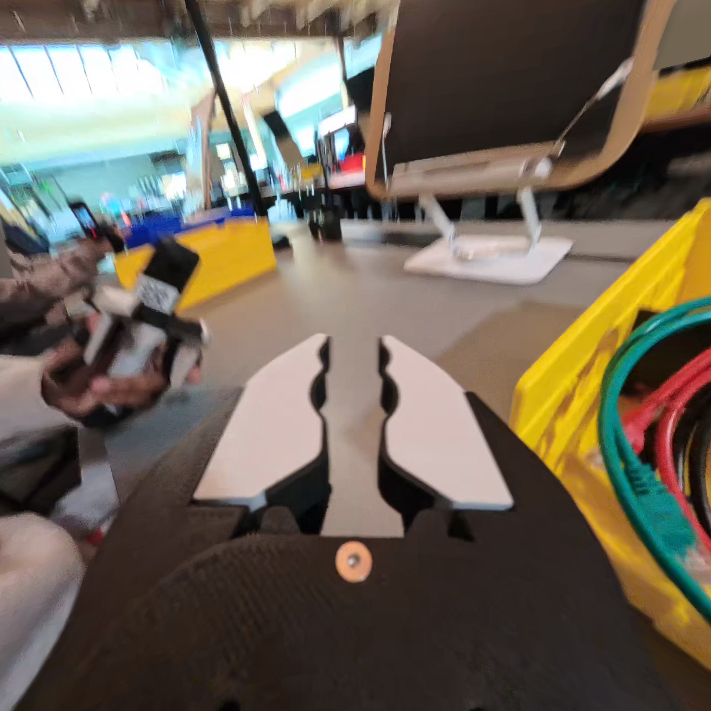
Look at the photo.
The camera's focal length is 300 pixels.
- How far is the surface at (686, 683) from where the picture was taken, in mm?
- It's about 117 mm away.
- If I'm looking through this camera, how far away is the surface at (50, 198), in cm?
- Close to 449.4 cm.
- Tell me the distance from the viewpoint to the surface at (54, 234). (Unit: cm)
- 414.5 cm.
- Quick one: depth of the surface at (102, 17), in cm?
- Somewhere near 420.2 cm.
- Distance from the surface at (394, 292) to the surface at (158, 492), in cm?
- Best guess: 43.4 cm.
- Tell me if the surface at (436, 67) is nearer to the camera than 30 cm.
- no
